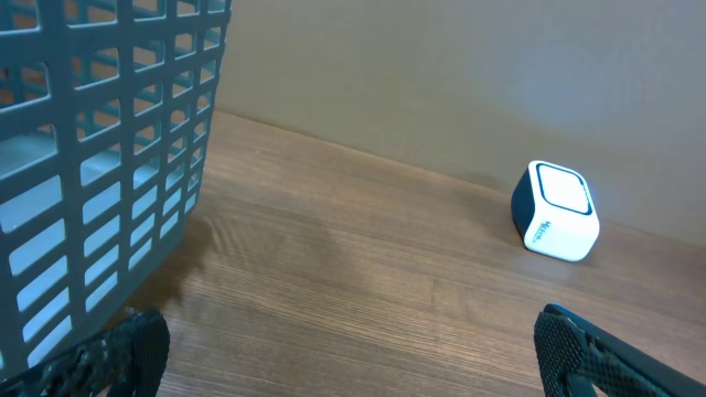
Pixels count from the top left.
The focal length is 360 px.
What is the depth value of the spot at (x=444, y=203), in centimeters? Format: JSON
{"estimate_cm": 53.2}
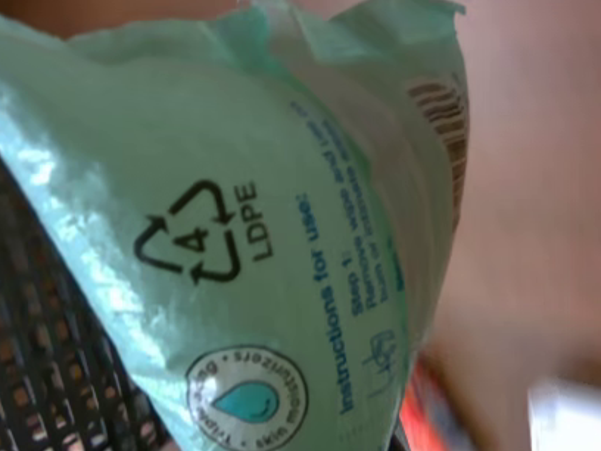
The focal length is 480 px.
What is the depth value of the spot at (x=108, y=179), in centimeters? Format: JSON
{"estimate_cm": 5.3}
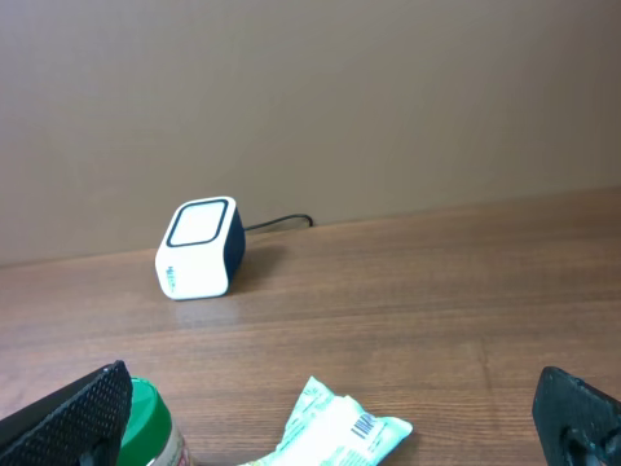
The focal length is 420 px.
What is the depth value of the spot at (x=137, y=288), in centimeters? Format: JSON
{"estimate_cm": 59.3}
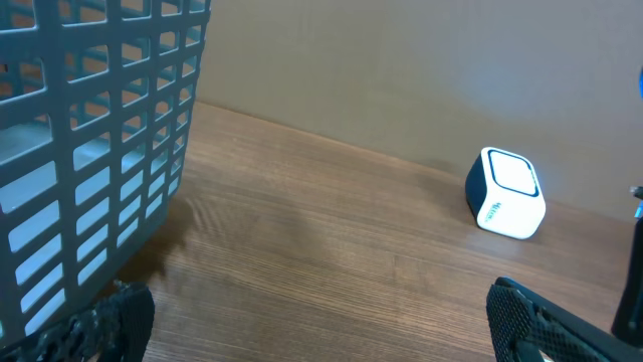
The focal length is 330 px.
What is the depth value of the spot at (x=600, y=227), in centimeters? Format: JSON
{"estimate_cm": 58.7}
